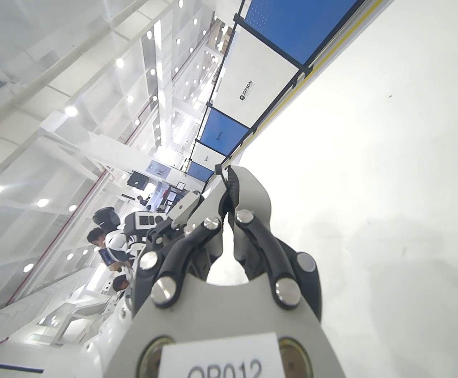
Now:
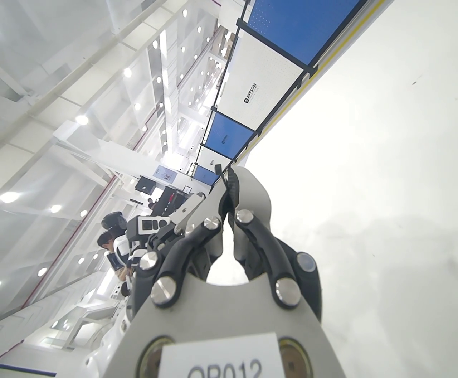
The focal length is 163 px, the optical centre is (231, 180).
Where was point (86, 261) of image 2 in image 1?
[75, 257]
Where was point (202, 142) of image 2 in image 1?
[197, 138]
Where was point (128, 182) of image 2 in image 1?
[119, 177]
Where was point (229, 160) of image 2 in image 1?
[223, 157]
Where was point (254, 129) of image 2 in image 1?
[249, 127]
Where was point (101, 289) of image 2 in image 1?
[90, 284]
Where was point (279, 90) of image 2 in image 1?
[275, 88]
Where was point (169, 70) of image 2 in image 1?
[164, 62]
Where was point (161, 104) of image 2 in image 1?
[154, 97]
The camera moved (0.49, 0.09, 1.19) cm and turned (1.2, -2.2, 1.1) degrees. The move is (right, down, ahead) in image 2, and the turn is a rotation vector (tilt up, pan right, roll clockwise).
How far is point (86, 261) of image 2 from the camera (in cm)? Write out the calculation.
Match in image 1: (75, 257)
Lens distortion: too large to triangulate
Depth ~ 631.6 cm
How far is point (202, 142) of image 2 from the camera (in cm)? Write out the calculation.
Match in image 1: (197, 138)
Lens distortion: small
Without the rotation = (197, 138) rotated by (-1.2, 2.2, -1.1) degrees = (203, 143)
Disparity in x = 203 - 202 = 1 px, too small to triangulate
Depth ~ 412.6 cm
